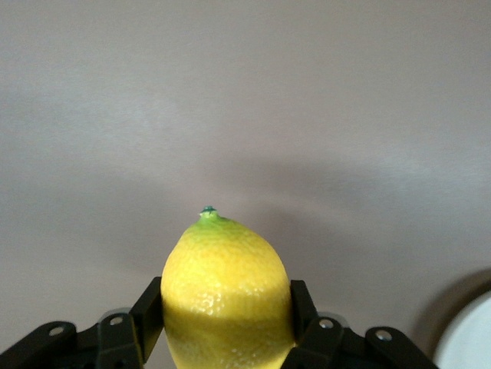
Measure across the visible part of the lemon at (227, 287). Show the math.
Actual size: about 5.7 cm
Edge pixels: (161, 287), (288, 287)
Size in the image = 288 - 161 = 127 px
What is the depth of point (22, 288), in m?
0.27
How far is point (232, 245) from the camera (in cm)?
12.8
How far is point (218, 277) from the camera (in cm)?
11.8
